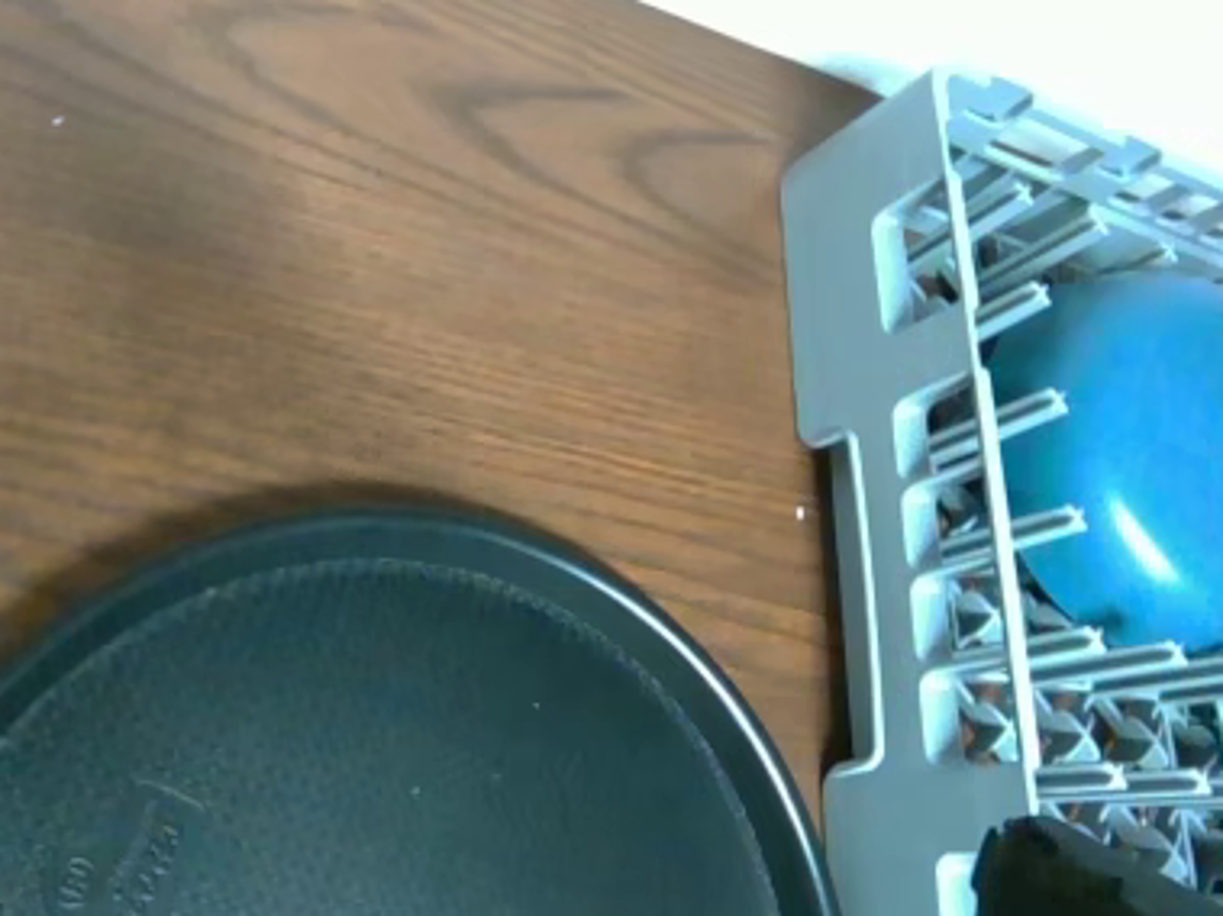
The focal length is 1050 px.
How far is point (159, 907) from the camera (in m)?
0.329
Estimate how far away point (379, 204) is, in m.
0.442
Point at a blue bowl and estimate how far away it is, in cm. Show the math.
Location: (1198, 456)
Endpoints: (1148, 276), (1204, 646)
Apparent size = √((1204 - 1148)² + (646 - 276)²) = 374 px
Actual size ≈ 17.5 cm
Distance = focal length · actual size / apparent size = 1050 · 17.5 / 374 = 49.1 cm
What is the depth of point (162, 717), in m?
0.345
